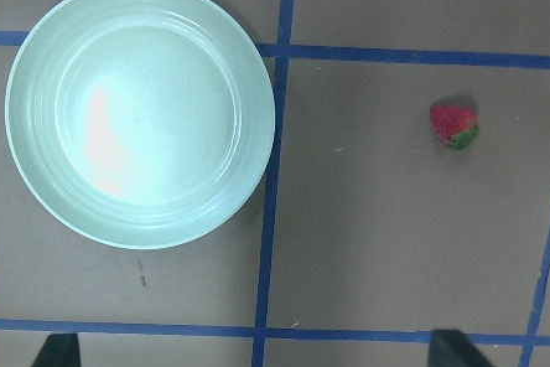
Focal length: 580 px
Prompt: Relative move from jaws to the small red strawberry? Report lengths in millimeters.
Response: Right: 162 millimeters, up: 38 millimeters, forward: 284 millimeters.

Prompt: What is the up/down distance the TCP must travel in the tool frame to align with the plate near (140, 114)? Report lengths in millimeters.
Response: Up: 46 millimeters.

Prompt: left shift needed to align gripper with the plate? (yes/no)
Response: Yes.

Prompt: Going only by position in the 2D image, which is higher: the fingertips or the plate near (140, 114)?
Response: The plate near (140, 114).

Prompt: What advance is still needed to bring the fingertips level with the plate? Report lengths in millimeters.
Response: Approximately 296 millimeters.

